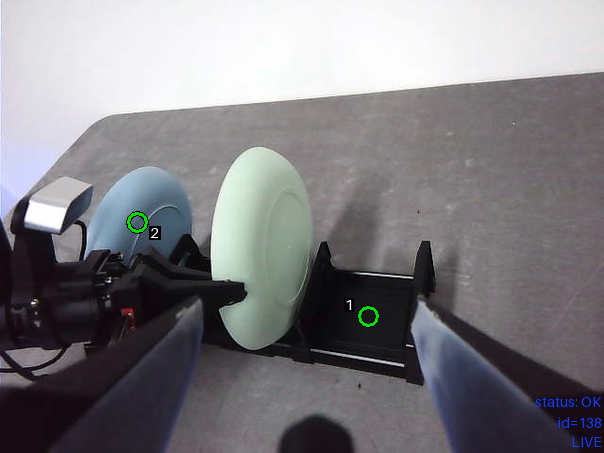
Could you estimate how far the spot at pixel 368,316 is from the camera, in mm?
477 mm

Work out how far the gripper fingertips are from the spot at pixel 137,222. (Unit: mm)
355 mm

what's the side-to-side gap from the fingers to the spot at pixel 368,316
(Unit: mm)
67 mm to the right

